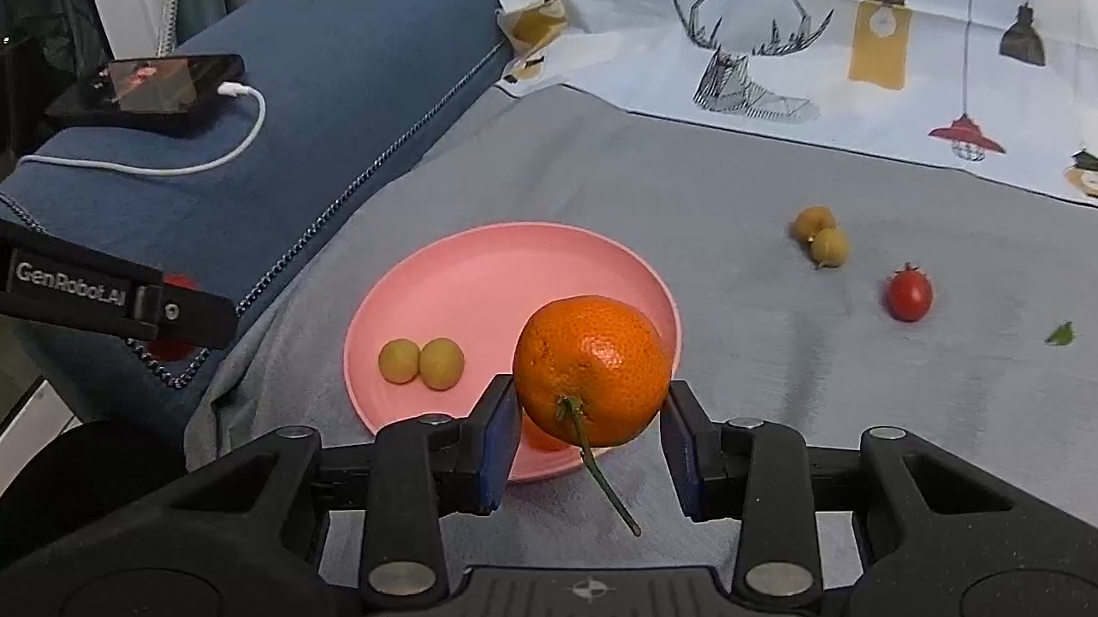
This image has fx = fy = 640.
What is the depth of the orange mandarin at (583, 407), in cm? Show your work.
Real size ≈ 2.9 cm
Edge pixels: (517, 394), (651, 421)
Size in the image = √((651 − 517)² + (421 − 394)²) = 137 px
Depth = focal length × real size ÷ size in the image = 640 × 2.9 ÷ 137 = 13.5 cm
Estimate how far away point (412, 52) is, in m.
0.539
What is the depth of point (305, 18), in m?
0.473
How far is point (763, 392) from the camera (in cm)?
35.8
